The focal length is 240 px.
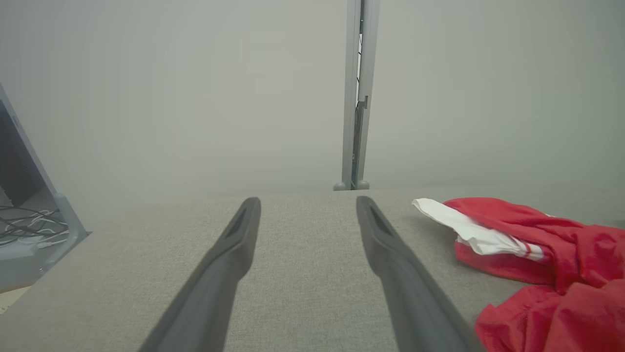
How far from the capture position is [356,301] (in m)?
0.25

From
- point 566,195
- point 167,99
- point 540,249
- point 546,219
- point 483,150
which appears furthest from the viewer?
point 483,150

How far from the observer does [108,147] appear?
27.24 inches

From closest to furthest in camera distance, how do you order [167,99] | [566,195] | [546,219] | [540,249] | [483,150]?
1. [540,249]
2. [546,219]
3. [566,195]
4. [167,99]
5. [483,150]

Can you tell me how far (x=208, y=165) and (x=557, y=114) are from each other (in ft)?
3.47

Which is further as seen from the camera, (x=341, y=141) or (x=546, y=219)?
(x=341, y=141)

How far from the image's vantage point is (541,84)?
63.5cm

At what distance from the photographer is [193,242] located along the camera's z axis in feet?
1.12

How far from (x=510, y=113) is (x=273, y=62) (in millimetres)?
684

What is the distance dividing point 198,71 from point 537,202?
30.91 inches

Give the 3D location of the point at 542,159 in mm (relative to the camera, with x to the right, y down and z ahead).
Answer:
(743, -91, 745)

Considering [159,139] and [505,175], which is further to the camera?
[505,175]

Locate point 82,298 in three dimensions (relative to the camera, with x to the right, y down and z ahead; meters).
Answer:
(-0.270, 0.130, 0.265)

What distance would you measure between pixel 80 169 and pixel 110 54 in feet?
1.27

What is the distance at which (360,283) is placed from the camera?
0.27 metres

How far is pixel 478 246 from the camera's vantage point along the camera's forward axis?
251 millimetres

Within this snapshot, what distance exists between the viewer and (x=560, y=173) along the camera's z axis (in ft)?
2.53

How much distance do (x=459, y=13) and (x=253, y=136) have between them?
23.86 inches

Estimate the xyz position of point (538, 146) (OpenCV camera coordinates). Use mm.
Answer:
(709, -129, 724)

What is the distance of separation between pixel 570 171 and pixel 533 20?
1.726 feet

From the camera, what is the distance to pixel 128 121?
65.7cm

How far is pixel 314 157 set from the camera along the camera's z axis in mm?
723

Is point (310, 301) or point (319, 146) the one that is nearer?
point (310, 301)
